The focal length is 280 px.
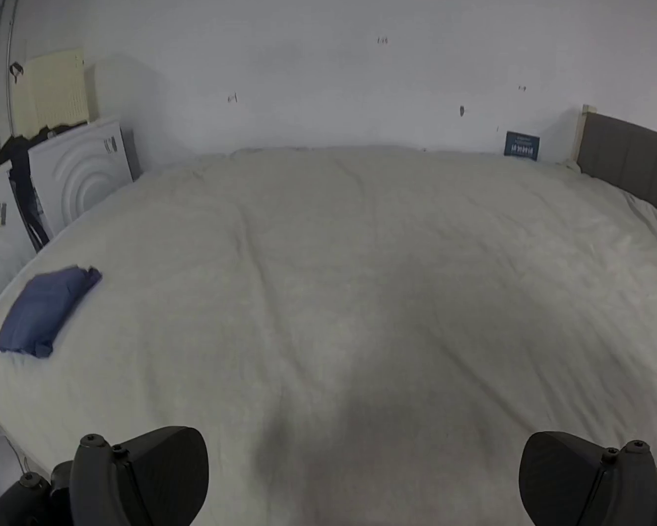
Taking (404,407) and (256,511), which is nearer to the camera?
(256,511)

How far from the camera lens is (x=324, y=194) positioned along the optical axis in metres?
0.562

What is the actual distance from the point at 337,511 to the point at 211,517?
0.293ft

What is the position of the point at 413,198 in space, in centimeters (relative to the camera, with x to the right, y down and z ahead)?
(16.3, -12.9, 52.4)

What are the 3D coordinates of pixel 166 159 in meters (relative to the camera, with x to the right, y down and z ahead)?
(-0.851, -0.546, 1.266)

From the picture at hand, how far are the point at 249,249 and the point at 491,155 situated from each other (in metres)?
1.042

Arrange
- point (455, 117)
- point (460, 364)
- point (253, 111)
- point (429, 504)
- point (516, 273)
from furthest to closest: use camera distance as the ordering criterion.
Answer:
point (253, 111), point (455, 117), point (516, 273), point (460, 364), point (429, 504)

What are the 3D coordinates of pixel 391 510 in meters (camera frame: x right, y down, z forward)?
(0.035, 0.157, 0.128)

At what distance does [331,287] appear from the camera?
1.029 feet

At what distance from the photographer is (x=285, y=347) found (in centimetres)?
24.8

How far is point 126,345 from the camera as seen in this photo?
0.259 m

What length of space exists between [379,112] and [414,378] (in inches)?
43.96

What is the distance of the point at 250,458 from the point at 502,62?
1414 millimetres

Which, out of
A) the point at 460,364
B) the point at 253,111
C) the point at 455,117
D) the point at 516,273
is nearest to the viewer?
the point at 460,364

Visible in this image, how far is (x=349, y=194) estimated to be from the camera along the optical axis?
0.552m

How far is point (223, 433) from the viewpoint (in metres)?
0.182

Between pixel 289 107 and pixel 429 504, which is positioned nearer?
pixel 429 504

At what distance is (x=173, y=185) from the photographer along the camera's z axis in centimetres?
77.2

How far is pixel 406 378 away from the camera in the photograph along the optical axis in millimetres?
211

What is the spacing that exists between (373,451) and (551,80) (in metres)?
1.480

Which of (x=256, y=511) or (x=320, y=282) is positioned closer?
(x=256, y=511)

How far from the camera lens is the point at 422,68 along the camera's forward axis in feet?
3.022

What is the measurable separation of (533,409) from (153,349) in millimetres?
367
